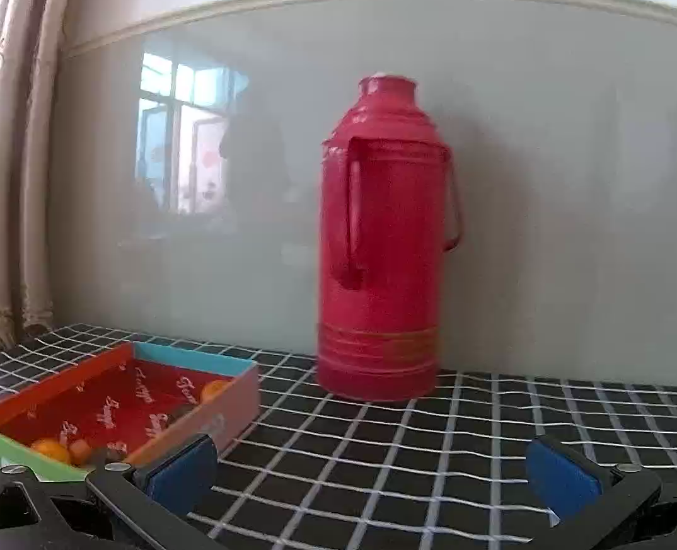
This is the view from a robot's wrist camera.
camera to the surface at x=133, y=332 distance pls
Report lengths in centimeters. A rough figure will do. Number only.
74

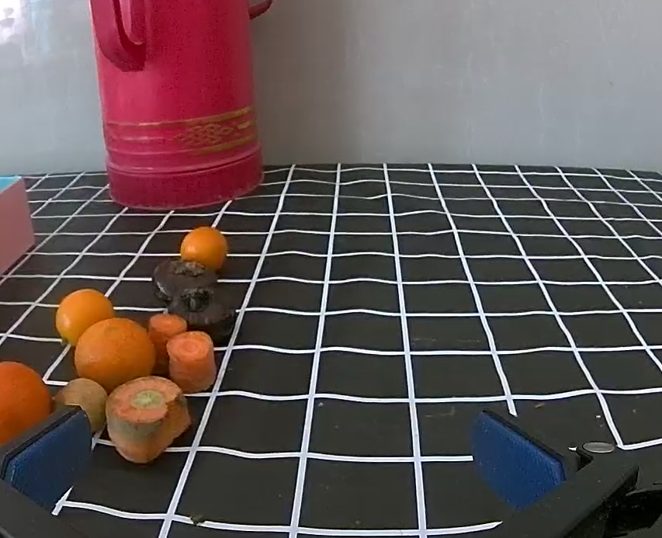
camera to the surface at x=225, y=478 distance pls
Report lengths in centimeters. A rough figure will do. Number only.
22

